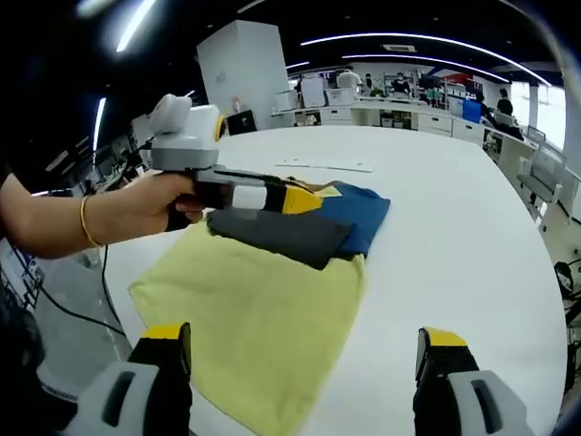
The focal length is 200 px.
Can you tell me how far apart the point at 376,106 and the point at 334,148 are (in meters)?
1.984

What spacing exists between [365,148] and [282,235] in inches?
18.33

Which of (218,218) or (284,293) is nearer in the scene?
(284,293)

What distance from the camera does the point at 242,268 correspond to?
0.896ft

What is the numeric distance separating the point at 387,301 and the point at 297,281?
111 millimetres

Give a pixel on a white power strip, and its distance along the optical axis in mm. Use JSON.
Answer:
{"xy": [324, 165], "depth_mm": 528}

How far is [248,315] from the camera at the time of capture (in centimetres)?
21.0

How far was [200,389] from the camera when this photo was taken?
0.140 meters

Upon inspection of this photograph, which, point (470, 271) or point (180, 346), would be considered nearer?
point (180, 346)

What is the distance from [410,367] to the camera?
0.121 m

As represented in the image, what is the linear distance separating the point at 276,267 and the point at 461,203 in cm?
37.3

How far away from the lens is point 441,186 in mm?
356

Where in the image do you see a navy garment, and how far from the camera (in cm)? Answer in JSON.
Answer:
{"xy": [362, 211], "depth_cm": 31.6}

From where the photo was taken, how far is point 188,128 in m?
0.151

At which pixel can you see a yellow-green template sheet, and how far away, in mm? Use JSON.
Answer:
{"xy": [261, 304], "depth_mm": 218}

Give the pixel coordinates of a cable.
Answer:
[75, 315]

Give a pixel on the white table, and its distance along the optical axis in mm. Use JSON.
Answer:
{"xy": [463, 238], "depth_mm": 231}

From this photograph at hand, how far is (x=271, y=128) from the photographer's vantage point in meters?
2.861

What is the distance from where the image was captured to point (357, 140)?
68.2 centimetres

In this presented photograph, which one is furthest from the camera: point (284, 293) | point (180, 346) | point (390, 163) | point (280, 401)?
point (390, 163)

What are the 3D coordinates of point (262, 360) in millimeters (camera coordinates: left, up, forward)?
(29, -140, 163)

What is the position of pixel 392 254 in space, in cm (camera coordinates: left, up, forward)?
(-13.9, -4.8, 24.6)
